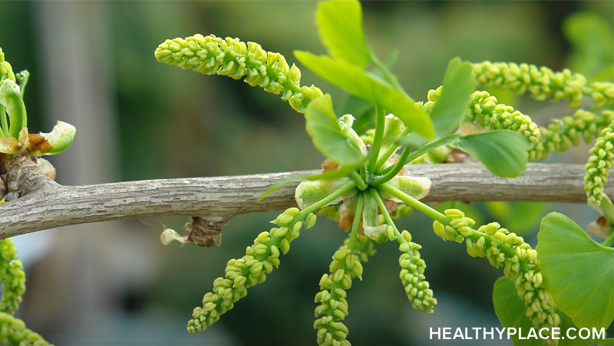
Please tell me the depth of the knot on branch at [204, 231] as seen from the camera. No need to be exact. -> about 97 mm
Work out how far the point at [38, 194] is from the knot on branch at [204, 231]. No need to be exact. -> about 27 mm
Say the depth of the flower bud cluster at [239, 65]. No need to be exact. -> about 83 mm
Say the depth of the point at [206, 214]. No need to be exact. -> about 94 mm
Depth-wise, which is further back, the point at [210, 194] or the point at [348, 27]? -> the point at [210, 194]
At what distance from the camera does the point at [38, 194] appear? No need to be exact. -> about 90 mm
